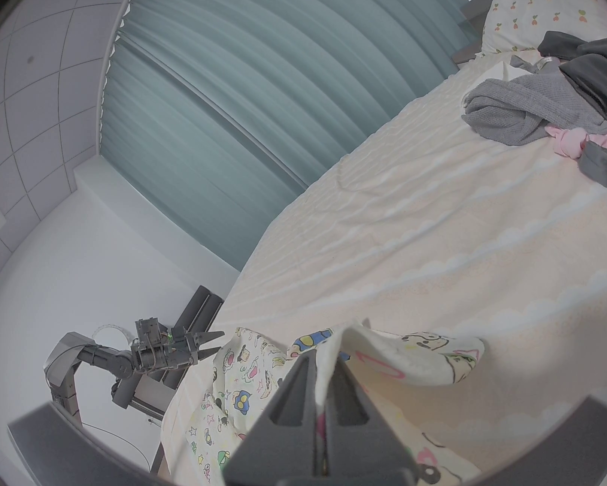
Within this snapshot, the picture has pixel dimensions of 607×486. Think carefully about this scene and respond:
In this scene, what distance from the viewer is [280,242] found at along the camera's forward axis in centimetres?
82.5

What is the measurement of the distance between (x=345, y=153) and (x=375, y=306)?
1252mm

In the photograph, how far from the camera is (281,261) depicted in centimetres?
63.9

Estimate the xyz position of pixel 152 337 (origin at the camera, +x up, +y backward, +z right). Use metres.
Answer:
(-0.213, -0.351, -0.353)

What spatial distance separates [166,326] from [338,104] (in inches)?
108.07

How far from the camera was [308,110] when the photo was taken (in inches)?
43.86

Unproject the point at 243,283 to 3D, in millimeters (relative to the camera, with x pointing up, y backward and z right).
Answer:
(-190, -883, -284)

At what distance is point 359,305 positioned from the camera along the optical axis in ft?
0.772

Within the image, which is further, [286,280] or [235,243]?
[235,243]

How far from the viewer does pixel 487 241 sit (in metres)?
0.142

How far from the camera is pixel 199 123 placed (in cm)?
133.2

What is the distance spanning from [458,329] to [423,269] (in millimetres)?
81

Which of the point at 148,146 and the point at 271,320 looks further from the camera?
the point at 148,146

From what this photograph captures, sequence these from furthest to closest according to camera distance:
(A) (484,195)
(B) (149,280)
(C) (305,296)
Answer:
(B) (149,280), (C) (305,296), (A) (484,195)

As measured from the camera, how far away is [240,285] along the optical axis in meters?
0.916

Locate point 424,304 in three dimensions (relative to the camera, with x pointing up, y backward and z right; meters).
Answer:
(-0.059, -0.163, 0.119)

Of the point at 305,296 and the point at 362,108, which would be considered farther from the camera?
the point at 362,108

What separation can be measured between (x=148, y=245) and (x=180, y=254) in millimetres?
435

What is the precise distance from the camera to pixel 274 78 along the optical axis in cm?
101.9

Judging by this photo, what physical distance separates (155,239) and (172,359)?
7.743ft

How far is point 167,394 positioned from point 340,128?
3106 millimetres

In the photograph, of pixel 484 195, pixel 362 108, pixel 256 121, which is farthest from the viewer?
pixel 256 121

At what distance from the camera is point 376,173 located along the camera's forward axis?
1.580 feet
